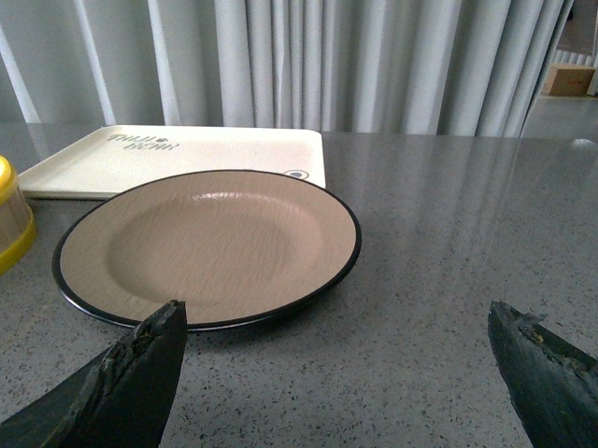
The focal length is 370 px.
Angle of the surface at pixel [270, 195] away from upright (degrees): 56 deg
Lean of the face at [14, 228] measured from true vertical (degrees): 1 deg
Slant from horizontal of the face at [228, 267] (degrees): 12 deg
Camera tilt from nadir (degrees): 61 deg
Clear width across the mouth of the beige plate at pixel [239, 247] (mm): 201 mm
